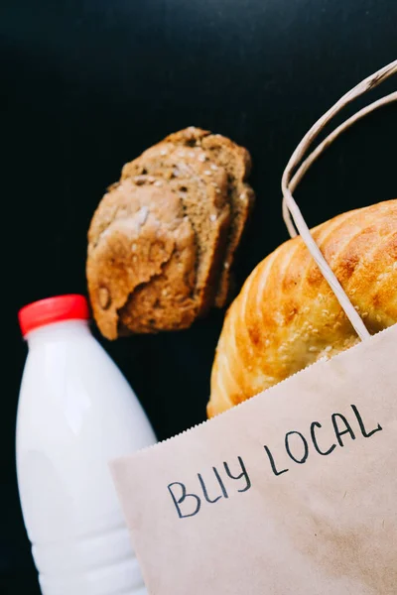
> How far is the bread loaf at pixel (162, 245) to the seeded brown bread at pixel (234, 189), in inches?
About 2.2 in
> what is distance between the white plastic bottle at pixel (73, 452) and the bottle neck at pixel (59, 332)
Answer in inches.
About 2.6 in
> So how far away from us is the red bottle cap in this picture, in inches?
About 18.1 in
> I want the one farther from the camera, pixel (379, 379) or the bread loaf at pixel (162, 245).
The bread loaf at pixel (162, 245)
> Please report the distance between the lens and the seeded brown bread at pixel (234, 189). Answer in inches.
About 19.7 in
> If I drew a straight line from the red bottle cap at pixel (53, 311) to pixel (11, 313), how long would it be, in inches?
About 4.3 in
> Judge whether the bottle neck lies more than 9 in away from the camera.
Yes
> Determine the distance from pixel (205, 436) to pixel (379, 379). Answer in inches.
About 3.4 in
